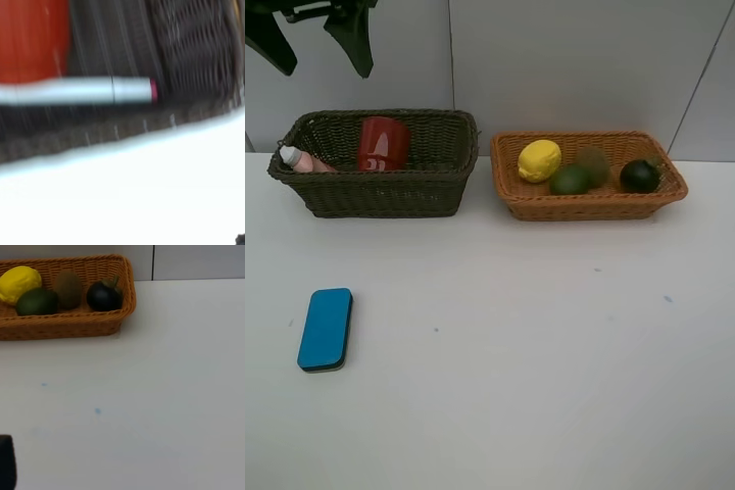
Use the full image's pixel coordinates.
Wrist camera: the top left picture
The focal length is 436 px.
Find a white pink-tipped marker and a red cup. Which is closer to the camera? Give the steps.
White pink-tipped marker: pixel (66, 91), depth: about 35.7 cm
Red cup: pixel (11, 22), depth: about 29.8 cm
Depths: 29.8 < 35.7
Closer: red cup
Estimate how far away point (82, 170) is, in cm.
37.3
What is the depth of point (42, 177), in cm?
37.2
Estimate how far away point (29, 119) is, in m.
0.366
